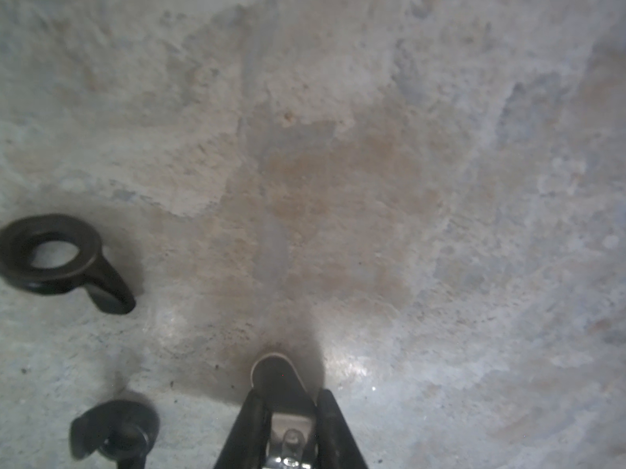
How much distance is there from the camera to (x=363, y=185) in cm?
7.9

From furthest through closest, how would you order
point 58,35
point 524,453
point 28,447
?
point 524,453 > point 28,447 > point 58,35

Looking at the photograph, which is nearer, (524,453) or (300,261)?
(300,261)

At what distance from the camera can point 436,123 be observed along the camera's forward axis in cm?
7.9

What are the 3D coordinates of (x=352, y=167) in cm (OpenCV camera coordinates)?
(1.1, -1.7, 7.8)

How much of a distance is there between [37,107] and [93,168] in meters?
0.018

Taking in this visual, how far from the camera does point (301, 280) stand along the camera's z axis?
3.28 inches

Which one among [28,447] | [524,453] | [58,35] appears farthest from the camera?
[524,453]

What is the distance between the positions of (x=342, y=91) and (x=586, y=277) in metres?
0.102

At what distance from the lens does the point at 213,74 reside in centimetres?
6.6

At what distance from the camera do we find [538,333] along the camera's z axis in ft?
0.338

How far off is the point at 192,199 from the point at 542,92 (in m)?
0.100

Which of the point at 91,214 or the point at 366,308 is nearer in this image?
the point at 91,214

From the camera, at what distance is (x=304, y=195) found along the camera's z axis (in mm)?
77

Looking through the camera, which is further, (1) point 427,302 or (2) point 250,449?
(1) point 427,302

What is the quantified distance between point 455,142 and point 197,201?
0.075 meters

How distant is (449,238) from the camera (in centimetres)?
8.8

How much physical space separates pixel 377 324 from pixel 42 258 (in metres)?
0.106

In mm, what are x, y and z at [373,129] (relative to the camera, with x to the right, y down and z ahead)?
(16, -27, 76)

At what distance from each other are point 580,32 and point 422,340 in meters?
0.091

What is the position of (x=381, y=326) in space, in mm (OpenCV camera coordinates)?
(23, 30, 92)

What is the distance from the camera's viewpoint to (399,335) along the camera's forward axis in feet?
0.309

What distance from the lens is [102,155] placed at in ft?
0.215
